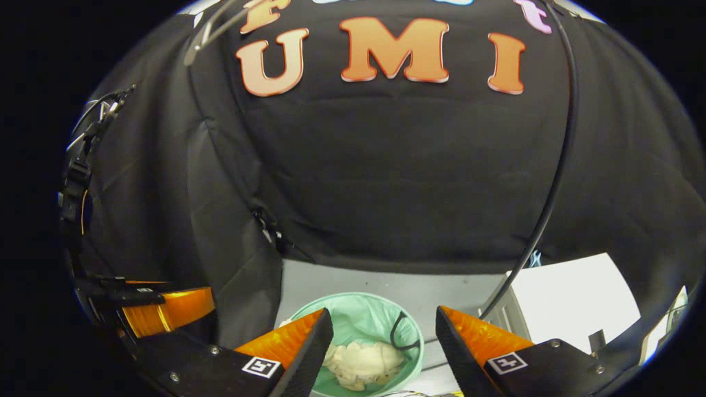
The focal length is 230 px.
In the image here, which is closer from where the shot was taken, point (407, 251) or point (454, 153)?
point (454, 153)

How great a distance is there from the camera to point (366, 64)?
23.62 inches

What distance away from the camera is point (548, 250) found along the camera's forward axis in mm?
895

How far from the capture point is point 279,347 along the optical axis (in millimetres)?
86

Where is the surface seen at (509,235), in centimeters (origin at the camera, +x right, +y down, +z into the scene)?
(77.4, 19.6, 87.1)

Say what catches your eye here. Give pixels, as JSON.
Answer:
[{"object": "hamper", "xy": [368, 309]}]

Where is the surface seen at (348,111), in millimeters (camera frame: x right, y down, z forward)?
(-24, -336, 694)

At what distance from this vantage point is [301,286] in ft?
3.412

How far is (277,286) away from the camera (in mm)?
1017

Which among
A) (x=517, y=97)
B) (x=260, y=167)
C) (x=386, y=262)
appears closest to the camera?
(x=517, y=97)

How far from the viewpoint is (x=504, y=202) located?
78.3 centimetres

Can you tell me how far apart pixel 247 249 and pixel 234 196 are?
0.946 ft

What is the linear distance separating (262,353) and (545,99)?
3.546 ft

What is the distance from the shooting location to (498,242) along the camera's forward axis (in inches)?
35.52

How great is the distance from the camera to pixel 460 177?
29.69 inches

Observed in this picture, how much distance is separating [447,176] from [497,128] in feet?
0.958

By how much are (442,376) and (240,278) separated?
38.10 inches

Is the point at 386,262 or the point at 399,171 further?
the point at 386,262
